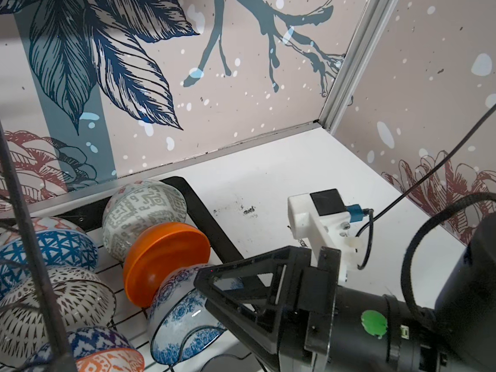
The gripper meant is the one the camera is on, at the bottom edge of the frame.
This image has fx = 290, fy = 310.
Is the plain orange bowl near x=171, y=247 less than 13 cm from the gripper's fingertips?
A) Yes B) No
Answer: B
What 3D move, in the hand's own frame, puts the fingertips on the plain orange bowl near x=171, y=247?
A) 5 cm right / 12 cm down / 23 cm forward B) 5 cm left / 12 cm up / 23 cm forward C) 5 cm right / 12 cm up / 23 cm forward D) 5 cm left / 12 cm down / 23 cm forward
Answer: D
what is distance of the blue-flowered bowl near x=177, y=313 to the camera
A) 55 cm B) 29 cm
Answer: B
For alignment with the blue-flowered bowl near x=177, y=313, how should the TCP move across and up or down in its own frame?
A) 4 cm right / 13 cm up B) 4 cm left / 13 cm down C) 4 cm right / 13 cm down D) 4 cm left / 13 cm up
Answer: B
